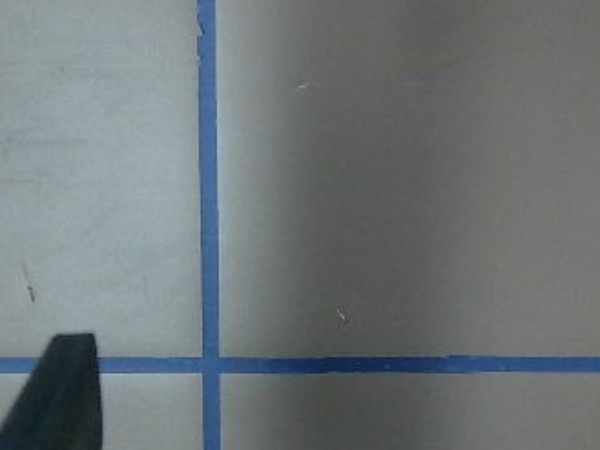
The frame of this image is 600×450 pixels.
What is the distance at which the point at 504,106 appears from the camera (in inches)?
18.09

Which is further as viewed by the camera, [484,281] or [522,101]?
[484,281]

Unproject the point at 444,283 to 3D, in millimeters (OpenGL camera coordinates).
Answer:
(82, -33, -492)

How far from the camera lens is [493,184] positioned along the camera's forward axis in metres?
0.47

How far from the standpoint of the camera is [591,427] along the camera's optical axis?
1.712ft

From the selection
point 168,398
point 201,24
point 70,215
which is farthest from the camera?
point 168,398

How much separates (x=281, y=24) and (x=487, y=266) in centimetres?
17.9

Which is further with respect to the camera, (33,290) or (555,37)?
(33,290)

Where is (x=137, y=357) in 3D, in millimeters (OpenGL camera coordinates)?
(-94, -77, -505)

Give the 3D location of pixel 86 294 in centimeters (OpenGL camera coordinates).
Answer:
(-12.2, -3.9, -49.1)

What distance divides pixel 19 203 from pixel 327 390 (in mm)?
207

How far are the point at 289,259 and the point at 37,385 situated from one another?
36.1cm

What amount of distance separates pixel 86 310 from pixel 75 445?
37.4 centimetres

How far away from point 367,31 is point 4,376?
0.947 feet

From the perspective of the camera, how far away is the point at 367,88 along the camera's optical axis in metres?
0.46

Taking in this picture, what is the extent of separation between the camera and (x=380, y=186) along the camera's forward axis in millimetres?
473

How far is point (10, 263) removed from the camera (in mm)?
485

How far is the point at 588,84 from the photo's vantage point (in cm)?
45.6

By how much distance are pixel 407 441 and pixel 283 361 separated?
0.09 metres

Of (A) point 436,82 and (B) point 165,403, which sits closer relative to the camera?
(A) point 436,82

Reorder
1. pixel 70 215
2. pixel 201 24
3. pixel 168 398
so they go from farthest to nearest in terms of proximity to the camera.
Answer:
pixel 168 398
pixel 70 215
pixel 201 24

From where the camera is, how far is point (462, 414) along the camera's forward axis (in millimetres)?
518

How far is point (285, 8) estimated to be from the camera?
44.1 cm
